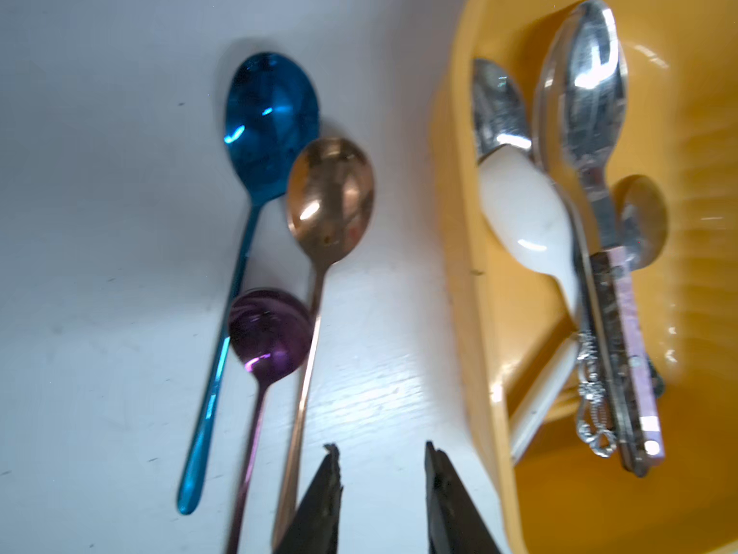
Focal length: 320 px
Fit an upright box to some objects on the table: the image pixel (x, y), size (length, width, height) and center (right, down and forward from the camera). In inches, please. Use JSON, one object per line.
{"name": "blue metal spoon", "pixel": [272, 110], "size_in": [8.1, 1.4, 0.9], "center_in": [-2.6, 0.7, 5.9]}

